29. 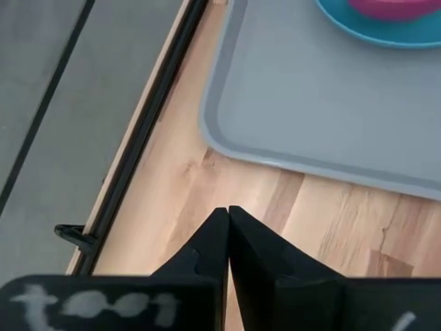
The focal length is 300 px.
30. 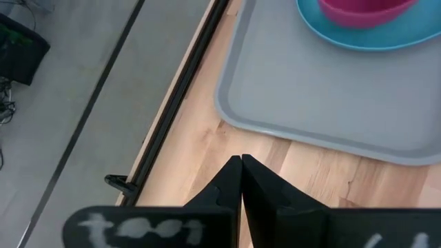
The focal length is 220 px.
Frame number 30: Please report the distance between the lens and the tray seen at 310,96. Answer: Around 36.6 cm
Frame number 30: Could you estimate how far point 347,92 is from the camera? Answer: Around 34.8 cm
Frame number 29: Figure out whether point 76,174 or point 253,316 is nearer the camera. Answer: Point 253,316
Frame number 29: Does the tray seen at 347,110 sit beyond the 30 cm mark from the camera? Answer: Yes
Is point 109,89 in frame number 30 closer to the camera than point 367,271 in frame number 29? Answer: No
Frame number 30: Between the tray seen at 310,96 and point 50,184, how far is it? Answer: Around 211.7 cm
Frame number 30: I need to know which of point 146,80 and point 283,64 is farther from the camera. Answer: Point 146,80
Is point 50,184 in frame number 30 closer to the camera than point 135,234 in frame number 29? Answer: No
